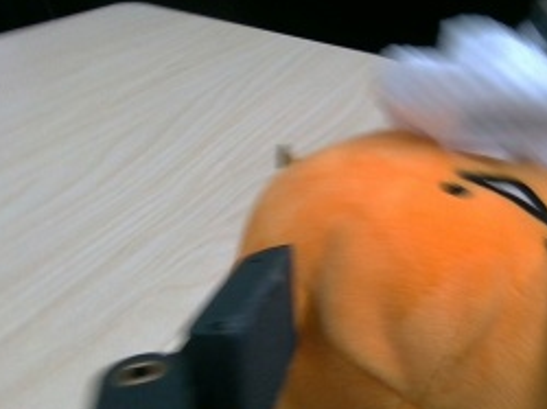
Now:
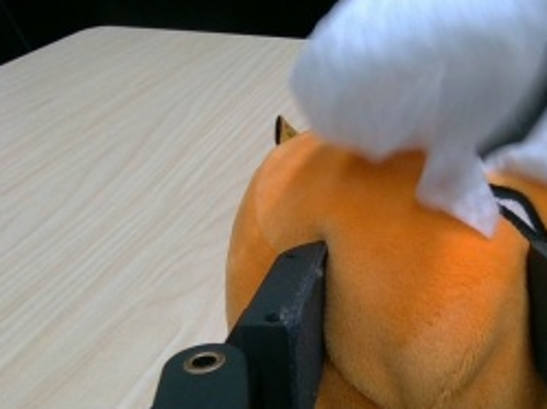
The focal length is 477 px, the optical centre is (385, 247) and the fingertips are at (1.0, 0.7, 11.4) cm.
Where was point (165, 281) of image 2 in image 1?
[181, 267]
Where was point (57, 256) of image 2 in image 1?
[73, 229]
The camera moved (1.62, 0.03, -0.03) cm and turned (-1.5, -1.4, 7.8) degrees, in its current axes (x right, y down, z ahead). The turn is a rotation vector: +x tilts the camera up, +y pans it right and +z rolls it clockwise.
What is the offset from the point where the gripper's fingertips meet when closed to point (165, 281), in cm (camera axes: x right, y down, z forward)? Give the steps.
In image 1: (181, 267)
Lens distortion: small
Without the rotation = (181, 267) rotated by (1.5, 1.4, -7.8) degrees = (199, 281)
Shift in x = 199 - 165 = 34 px
Pixels from centre = 199 - 385 = -186 px
Depth = (focal length × move right - pixels from centre × move ahead) / shift = (477 × 1.62 - (-186) × (-0.03)) / 34 = (772.74 - 5.58) / 34 = 767.16 / 34 = 22.6 cm
Right of the camera = (x - centre x) × depth / focal length = (165 - 385) × 22.6 / 477 = -10.4 cm
Down from the camera = (y - centre y) × depth / focal length = (281 - 247) × 22.6 / 477 = 1.6 cm
From the fingertips = (right, down, depth) - fingertips = (-10.4, 1.6, 22.6) - (1.0, 0.7, 11.4) = (-11.4, 0.9, 11.2) cm
Between the fingers? no
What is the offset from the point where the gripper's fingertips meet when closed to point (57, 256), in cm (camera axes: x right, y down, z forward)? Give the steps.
In image 1: (73, 229)
Lens distortion: small
Without the rotation = (73, 229) rotated by (1.5, 1.4, -7.8) degrees = (89, 258)
Shift in x = 89 - 57 = 32 px
Pixels from centre = 89 - 385 = -296 px
Depth = (focal length × move right - pixels from centre × move ahead) / shift = (477 × 1.62 - (-296) × (-0.03)) / 32 = (772.74 - 8.88) / 32 = 763.86 / 32 = 23.9 cm
Right of the camera ≈ -16.6 cm
Down from the camera ≈ 0.5 cm
From the fingertips = (right, down, depth) - fingertips = (-16.6, 0.5, 23.9) - (1.0, 0.7, 11.4) = (-17.6, -0.2, 12.5) cm
Between the fingers? no
